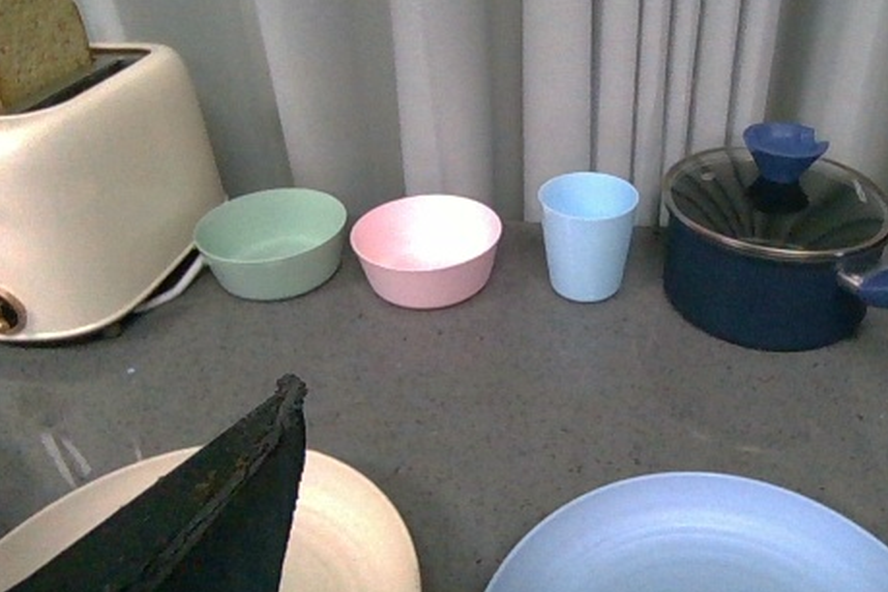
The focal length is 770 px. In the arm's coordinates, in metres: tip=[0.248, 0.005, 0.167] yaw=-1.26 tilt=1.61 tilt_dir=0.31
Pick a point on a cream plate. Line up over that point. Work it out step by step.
Cream plate: at (362, 562)
Spot straight below the gripper: below the picture
Error right in the picture ≈ -0.110 m
Error up in the picture ≈ 0.181 m
Picture right, in the arm's axes = (cos(yaw), sin(yaw)) = (cos(-1.26), sin(-1.26)) = (0.306, -0.952)
Picture up, in the arm's axes = (-sin(yaw), cos(yaw)) = (0.952, 0.306)
Move = error right × picture right + error up × picture up = -0.110 × (0.306, -0.952) + 0.181 × (0.952, 0.306) = (0.139, 0.160) m
Target = tip + move = (0.248, 0.005) + (0.139, 0.160) = (0.387, 0.165) m
Length of the move = √(0.139² + 0.160²) = 0.212 m
Already lined up (within 0.02 m)? 0.212 ≥ 0.02, so no
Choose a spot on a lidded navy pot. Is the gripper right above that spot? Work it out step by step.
Lidded navy pot: at (776, 262)
Spot straight below the gripper: below the picture
Error right in the picture ≈ 0.134 m
Error up in the picture ≈ 0.371 m
Picture right, in the arm's axes = (cos(yaw), sin(yaw)) = (cos(-1.26), sin(-1.26)) = (0.306, -0.952)
Picture up, in the arm's axes = (-sin(yaw), cos(yaw)) = (0.952, 0.306)
Move = error right × picture right + error up × picture up = 0.134 × (0.306, -0.952) + 0.371 × (0.952, 0.306) = (0.394, -0.014) m
Target = tip + move = (0.248, 0.005) + (0.394, -0.014) = (0.642, -0.009) m
Length of the move = √(0.394² + (-0.014)²) = 0.394 m
Lined up (within 0.02 m)? 0.394 ≥ 0.02, so no
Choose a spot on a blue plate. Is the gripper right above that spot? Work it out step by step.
Blue plate: at (718, 591)
Spot straight below the gripper: below the picture
Error right in the picture ≈ 0.065 m
Error up in the picture ≈ 0.177 m
Picture right, in the arm's axes = (cos(yaw), sin(yaw)) = (cos(-1.26), sin(-1.26)) = (0.306, -0.952)
Picture up, in the arm's axes = (-sin(yaw), cos(yaw)) = (0.952, 0.306)
Move = error right × picture right + error up × picture up = 0.065 × (0.306, -0.952) + 0.177 × (0.952, 0.306) = (0.188, -0.008) m
Target = tip + move = (0.248, 0.005) + (0.188, -0.008) = (0.436, -0.003) m
Length of the move = √(0.188² + (-0.008)²) = 0.188 m
Lined up (within 0.02 m)? 0.188 ≥ 0.02, so no
